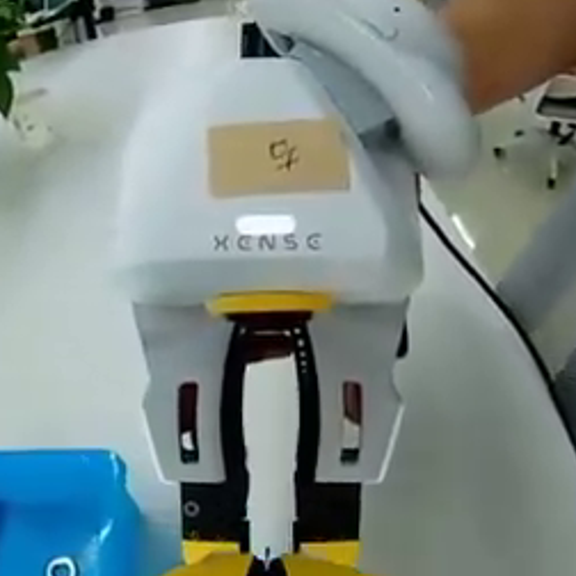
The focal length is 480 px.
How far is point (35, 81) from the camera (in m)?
1.025
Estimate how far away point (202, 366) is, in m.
0.153
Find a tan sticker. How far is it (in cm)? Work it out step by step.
Location: (257, 158)
Edges: (209, 162), (349, 154)
Size in pixels = √((349 - 209)² + (162 - 154)²) = 140 px
Real size ≈ 2.5 cm
Depth = focal length · real size / size in pixels = 480 · 2.5 / 140 = 8.6 cm
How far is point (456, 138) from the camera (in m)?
0.085
